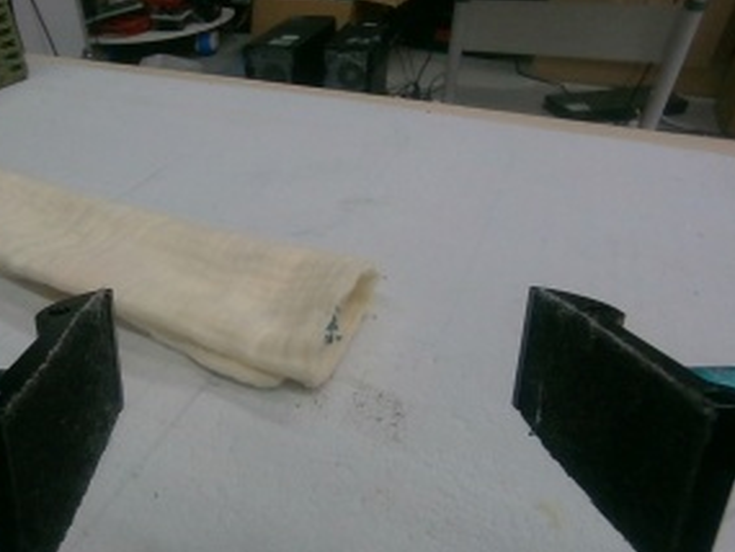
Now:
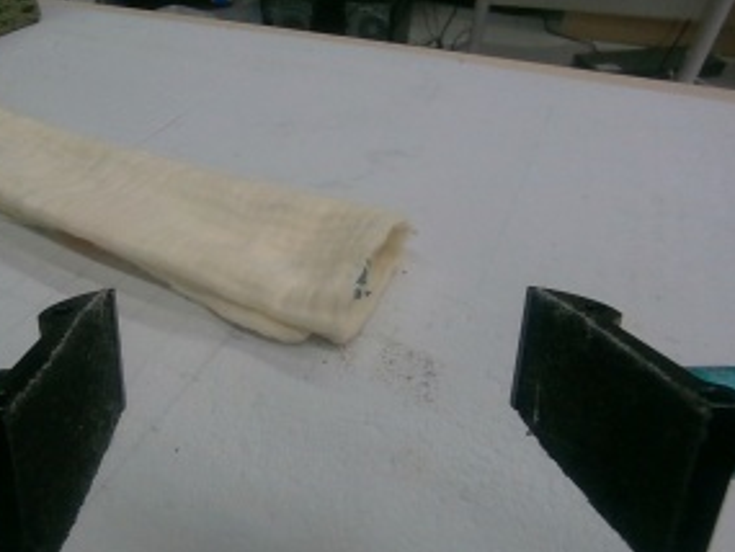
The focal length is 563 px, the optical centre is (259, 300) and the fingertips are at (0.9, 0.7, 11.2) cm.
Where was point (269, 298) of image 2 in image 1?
[245, 345]
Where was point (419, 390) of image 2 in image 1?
[388, 431]
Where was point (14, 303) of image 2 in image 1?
[0, 353]
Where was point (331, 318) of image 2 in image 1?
[303, 363]
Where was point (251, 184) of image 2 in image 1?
[227, 235]
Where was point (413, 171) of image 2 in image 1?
[383, 218]
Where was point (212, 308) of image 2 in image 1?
[191, 355]
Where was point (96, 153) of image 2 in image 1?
[80, 207]
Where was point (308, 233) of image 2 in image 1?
[281, 281]
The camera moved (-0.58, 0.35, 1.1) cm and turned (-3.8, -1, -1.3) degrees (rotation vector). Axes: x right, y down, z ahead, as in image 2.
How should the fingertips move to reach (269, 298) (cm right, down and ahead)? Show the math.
Same point in image 1: (245, 345)
Lens distortion: small
Corrected for the turn = (245, 345) rotated by (3.8, 1, 1.3) degrees = (254, 307)
Parallax in x = 254 - 269 = -15 px
Pixels from centre = 254 - 259 = -5 px
Depth = (focal length * move right - pixels from centre * move ahead) / parallax = (563 * (-0.58) - (-5) * 1.1) / (-15) = (-326.54 - (-5.5)) / (-15) = -321.04 / (-15) = 21.4 cm
Right of the camera = (x - centre x) * depth / focal length = (269 - 259) * 21.4 / 563 = 0.4 cm
Down from the camera = (y - centre y) * depth / focal length = (298 - 300) * 21.4 / 563 = -0.1 cm
Offset = (right, down, depth) - fingertips = (0.4, -0.1, 21.4) - (0.9, 0.7, 11.2) = (-0.5, -0.8, 10.2) cm
Would closing now pinch that exact spot? no
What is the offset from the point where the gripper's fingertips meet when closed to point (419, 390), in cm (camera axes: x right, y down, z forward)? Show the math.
Same point in image 1: (388, 431)
Lens distortion: small
Corrected for the turn = (388, 431) rotated by (3.8, 1, 1.3) degrees = (394, 396)
Parallax in x = 394 - 419 = -25 px
Pixels from centre = 394 - 259 = 135 px
Depth = (focal length * move right - pixels from centre * move ahead) / parallax = (563 * (-0.58) - 135 * 1.1) / (-25) = (-326.54 - 148.5) / (-25) = -475.04 / (-25) = 19.0 cm
Right of the camera = (x - centre x) * depth / focal length = (419 - 259) * 19.0 / 563 = 5.4 cm
Down from the camera = (y - centre y) * depth / focal length = (390 - 300) * 19.0 / 563 = 3.0 cm
Offset = (right, down, depth) - fingertips = (5.4, 3.0, 19.0) - (0.9, 0.7, 11.2) = (4.5, 2.3, 7.8) cm
Would closing now pinch that exact spot? no
